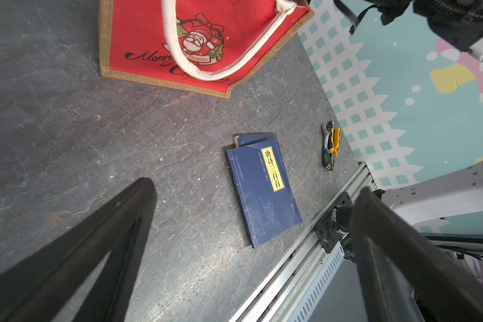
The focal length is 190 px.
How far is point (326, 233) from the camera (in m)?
0.480
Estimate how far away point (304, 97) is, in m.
0.601
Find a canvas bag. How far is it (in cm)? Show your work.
Position in the image: (226, 26)
Opposite edges: (99, 38), (290, 38)
Size in pixels = 290 − 99 = 191 px
Actual size ≈ 25.9 cm
Distance = focal length × actual size / size in pixels = 190 × 25.9 / 191 = 25.8 cm
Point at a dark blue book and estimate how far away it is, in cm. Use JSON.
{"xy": [266, 199], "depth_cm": 39.9}
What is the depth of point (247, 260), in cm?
36.2
